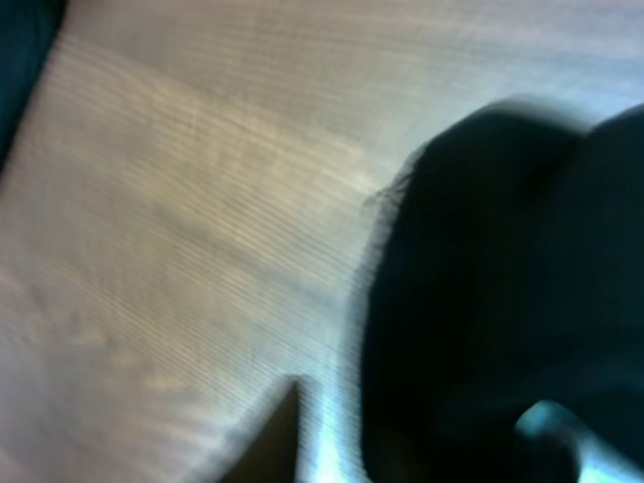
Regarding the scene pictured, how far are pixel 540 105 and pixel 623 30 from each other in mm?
44

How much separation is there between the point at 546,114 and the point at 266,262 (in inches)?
6.16

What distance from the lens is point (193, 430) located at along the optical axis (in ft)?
0.861

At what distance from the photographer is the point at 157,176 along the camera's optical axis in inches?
10.39

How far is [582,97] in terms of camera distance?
0.186m

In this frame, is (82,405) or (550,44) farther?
(82,405)

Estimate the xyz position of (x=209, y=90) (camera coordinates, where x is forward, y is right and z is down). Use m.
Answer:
(0.249, -0.064, -0.086)

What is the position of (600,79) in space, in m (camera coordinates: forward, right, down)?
(0.184, 0.121, -0.070)

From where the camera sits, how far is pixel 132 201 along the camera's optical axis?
271 mm

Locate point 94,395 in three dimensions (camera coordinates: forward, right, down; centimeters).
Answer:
(28.8, -14.9, 10.1)

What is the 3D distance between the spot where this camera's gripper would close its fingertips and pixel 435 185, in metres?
0.135

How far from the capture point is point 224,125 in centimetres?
24.7

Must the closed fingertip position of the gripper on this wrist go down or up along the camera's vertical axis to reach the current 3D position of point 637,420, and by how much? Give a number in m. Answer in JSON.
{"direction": "down", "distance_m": 0.042}

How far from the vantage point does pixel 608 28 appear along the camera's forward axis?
0.182 metres

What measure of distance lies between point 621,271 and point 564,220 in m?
0.031

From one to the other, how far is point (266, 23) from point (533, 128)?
5.86 inches

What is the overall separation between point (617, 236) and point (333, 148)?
0.136m

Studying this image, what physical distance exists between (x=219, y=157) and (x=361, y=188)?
0.085 m

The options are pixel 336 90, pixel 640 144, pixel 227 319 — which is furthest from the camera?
pixel 227 319

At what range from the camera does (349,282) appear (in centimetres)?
22.6

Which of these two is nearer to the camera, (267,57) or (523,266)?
(523,266)

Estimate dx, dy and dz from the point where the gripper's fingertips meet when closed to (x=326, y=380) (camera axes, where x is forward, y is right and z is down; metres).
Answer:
(0.137, 0.000, 0.039)

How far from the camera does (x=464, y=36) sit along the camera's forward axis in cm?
20.2

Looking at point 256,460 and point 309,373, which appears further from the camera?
point 309,373

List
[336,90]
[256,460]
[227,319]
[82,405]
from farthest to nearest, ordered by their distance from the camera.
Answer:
[82,405]
[227,319]
[336,90]
[256,460]

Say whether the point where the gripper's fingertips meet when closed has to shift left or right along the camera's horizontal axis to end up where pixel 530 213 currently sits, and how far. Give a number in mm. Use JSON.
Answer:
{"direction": "right", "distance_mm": 91}

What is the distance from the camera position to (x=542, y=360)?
0.625 ft
